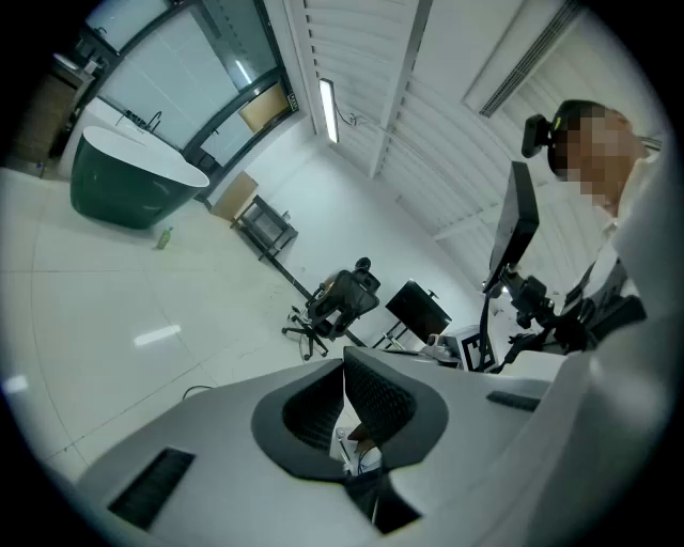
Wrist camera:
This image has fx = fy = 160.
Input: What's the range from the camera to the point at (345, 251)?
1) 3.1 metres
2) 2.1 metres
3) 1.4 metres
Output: 1)
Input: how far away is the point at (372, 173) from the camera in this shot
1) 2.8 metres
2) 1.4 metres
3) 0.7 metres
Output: 1)
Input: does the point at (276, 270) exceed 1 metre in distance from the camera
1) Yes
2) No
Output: 1)
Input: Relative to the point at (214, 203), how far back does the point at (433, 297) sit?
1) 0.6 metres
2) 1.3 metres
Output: 1)
